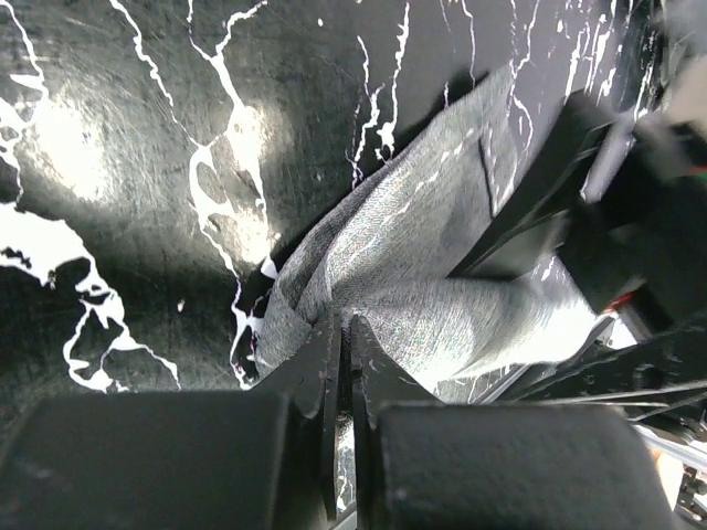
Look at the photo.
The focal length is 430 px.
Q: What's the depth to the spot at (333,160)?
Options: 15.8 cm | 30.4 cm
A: 15.8 cm
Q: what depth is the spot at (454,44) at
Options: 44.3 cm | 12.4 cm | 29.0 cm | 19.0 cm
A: 19.0 cm
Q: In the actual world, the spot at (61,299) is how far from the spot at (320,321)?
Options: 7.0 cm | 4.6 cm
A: 7.0 cm
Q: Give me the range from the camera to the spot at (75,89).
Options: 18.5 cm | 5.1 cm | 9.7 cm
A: 9.7 cm
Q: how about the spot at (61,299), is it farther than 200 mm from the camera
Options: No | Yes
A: No
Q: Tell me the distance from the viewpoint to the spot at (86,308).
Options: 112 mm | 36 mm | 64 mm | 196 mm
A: 112 mm
